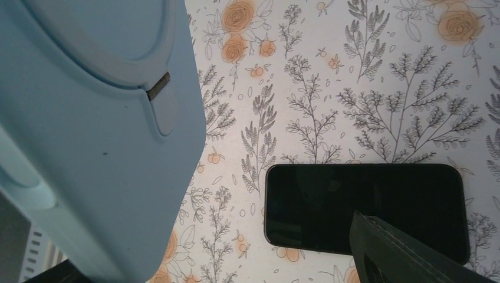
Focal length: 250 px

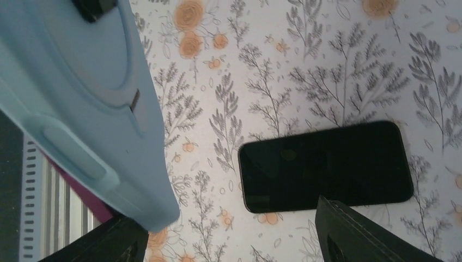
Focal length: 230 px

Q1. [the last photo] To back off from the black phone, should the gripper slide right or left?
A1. Left.

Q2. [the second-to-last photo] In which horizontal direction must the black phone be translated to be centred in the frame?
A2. Left.

